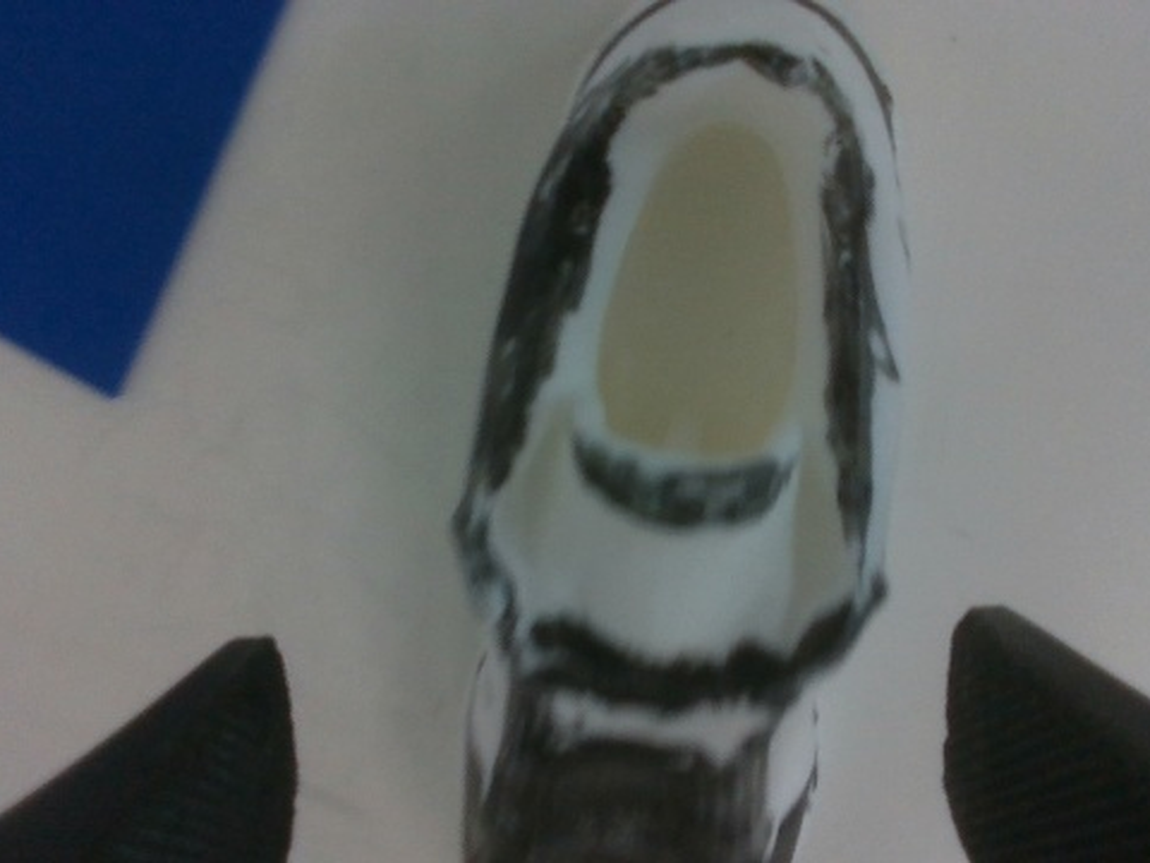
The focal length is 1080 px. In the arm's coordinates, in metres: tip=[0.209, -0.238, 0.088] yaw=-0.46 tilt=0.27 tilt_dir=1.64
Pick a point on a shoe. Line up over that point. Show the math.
Shoe: pixel (688, 456)
Going straight down, the gripper lands at: (643, 675)
Error right in the image ≈ 0.005 m
Error up in the image ≈ 0.025 m
Image right, in the arm's axes = (cos(yaw), sin(yaw)) = (cos(-0.46), sin(-0.46)) = (0.896, -0.444)
Image up, in the arm's axes = (-sin(yaw), cos(yaw)) = (0.444, 0.896)
Move = error right × image right + error up × image up = 0.005 × (0.896, -0.444) + 0.025 × (0.444, 0.896) = (0.016, 0.020) m
Target = tip + move = (0.209, -0.238) + (0.016, 0.020) = (0.225, -0.218) m
Length of the move = √(0.016² + 0.020²) = 0.026 m
Lined up before moving (within 0.02 m)? 0.026 ≥ 0.02, so no
